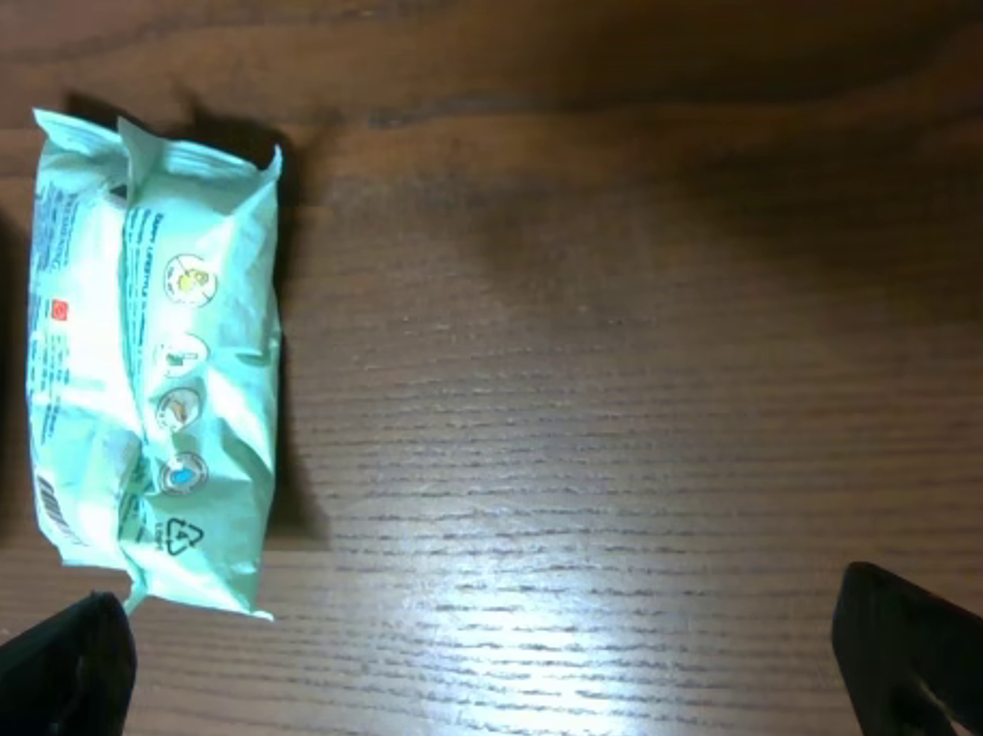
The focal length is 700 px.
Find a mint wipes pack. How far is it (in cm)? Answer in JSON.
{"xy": [153, 319], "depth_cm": 16.7}
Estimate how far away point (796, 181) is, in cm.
15.6
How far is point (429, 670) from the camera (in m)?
0.20
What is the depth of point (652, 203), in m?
0.16
